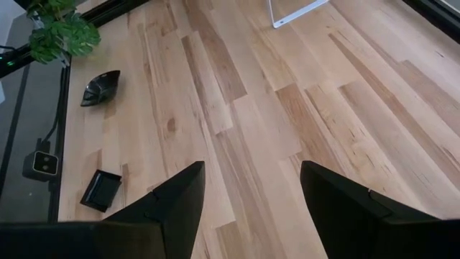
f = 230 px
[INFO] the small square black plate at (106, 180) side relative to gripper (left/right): left
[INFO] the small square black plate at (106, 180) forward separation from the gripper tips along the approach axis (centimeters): 25.2
